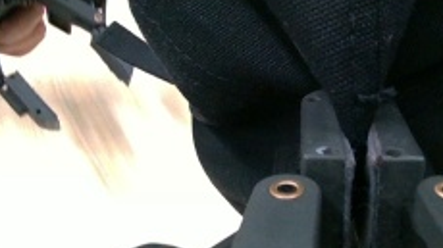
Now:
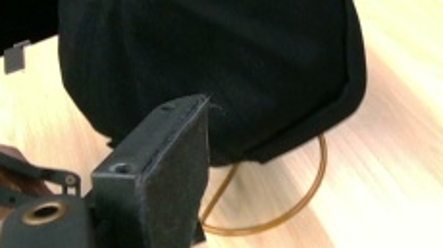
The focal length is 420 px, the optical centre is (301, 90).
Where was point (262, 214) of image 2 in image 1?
hidden
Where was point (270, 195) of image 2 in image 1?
hidden
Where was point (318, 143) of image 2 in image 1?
hidden
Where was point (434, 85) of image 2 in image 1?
out of view
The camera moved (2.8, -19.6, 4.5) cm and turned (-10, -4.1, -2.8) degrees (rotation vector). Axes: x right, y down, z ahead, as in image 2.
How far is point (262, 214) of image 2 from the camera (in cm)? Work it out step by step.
In image 1: hidden, so can't triangulate
Depth by eye ≈ 36.7 cm
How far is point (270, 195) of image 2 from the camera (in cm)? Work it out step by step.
In image 1: hidden, so can't triangulate
Depth by eye ≈ 37.9 cm
